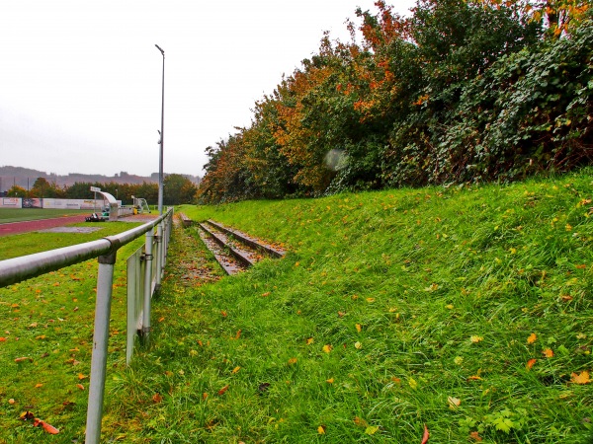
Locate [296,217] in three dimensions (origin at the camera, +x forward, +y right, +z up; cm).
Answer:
(793, -1, 11)

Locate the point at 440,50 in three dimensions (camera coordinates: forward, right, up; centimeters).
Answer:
(743, 322, 384)

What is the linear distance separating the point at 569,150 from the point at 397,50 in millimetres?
4749

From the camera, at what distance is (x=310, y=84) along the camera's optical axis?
13086 mm

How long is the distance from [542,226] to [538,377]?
1.58m

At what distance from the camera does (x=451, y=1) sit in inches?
288

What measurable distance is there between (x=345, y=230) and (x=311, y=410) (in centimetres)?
351

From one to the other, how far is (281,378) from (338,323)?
0.68 m

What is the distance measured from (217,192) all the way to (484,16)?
23998mm

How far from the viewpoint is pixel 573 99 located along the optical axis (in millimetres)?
4297

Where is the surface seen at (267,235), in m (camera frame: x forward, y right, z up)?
(7.99, -0.70, -0.32)

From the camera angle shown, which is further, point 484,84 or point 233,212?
point 233,212

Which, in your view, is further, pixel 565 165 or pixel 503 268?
pixel 565 165

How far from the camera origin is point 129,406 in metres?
2.18

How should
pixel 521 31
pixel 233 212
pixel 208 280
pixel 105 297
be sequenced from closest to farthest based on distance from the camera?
pixel 105 297 → pixel 208 280 → pixel 521 31 → pixel 233 212

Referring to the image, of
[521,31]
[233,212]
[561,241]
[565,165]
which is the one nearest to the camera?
[561,241]

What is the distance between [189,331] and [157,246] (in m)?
1.59

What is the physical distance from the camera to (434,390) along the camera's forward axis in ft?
5.89

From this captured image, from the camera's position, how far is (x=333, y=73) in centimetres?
1020

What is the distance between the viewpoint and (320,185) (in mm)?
11234

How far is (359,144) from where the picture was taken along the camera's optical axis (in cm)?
912

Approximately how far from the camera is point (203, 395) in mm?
2270

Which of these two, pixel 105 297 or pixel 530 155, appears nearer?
pixel 105 297
